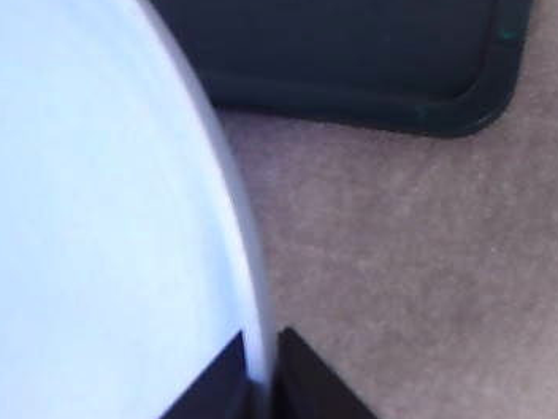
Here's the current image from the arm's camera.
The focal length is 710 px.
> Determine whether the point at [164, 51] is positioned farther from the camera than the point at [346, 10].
No
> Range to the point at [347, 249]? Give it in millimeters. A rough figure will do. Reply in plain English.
From the look of it, the point at [347, 249] is 269 millimetres from the camera.
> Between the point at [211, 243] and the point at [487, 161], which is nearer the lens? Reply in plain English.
Of the point at [487, 161] and the point at [211, 243], nearest the camera position is the point at [211, 243].
